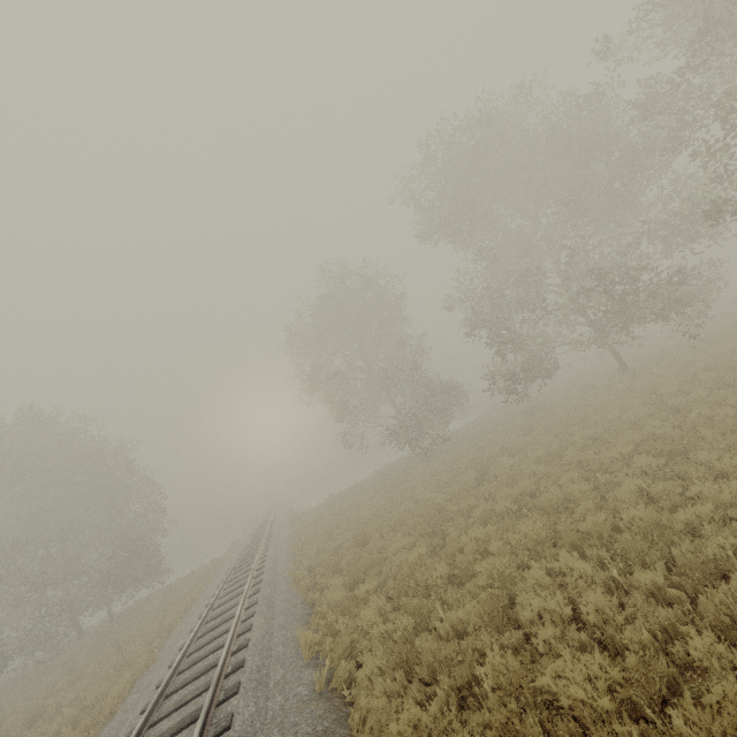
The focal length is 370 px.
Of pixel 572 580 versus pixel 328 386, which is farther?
pixel 328 386

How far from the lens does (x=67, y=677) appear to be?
16.1 metres

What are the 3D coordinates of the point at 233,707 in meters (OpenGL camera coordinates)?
(-2.44, -6.12, -6.65)

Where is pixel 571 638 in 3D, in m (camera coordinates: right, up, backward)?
(2.75, -3.66, -4.99)

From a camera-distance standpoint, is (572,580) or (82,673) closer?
(572,580)

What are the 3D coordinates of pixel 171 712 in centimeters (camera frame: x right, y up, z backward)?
(-407, -708, -759)

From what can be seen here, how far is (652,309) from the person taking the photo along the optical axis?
15.8 metres

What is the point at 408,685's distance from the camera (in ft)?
18.6

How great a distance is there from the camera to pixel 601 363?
2962 centimetres

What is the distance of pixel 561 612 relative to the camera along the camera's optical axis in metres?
5.20

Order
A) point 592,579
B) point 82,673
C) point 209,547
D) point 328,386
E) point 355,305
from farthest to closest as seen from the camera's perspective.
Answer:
point 209,547 > point 355,305 > point 328,386 > point 82,673 > point 592,579

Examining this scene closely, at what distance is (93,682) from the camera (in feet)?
45.9

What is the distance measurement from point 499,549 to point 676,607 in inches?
143

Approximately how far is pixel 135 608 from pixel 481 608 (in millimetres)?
31819

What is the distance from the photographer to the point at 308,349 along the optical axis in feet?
102

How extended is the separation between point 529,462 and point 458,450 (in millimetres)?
11402

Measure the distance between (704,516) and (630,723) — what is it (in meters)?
3.51

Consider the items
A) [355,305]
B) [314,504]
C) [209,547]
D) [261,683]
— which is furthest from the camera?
[209,547]

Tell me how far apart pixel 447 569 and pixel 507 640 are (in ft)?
8.62

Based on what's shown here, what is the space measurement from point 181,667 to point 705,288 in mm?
26875

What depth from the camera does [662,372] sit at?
55.1 ft

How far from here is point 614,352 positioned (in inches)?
835

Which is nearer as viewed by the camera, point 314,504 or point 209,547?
point 314,504
